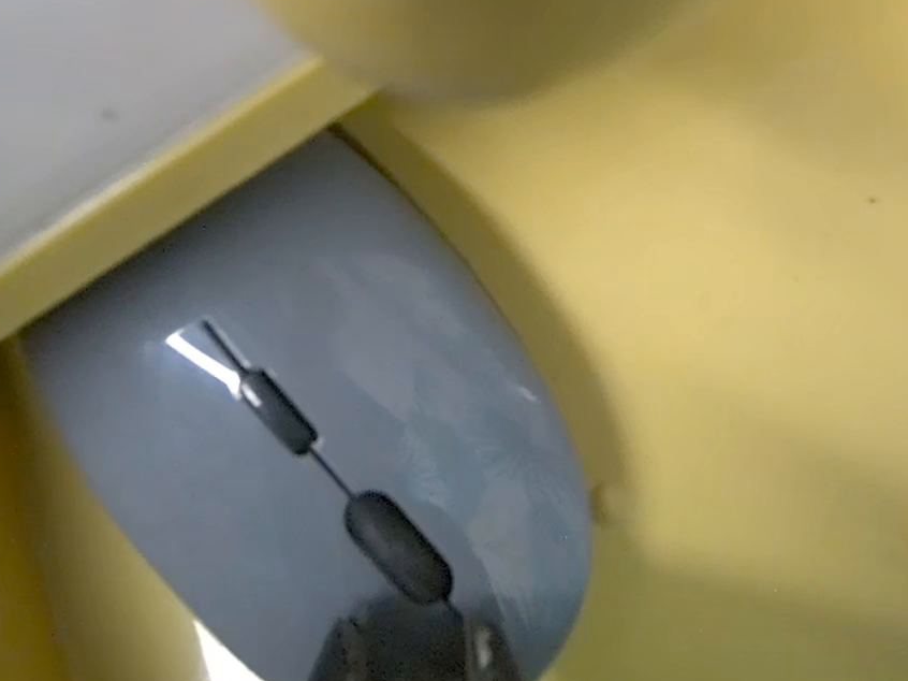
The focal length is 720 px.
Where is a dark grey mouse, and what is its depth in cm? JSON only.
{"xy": [296, 366], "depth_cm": 9.7}
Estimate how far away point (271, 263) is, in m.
0.098
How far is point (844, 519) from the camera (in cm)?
11.4
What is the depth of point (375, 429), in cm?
9.6
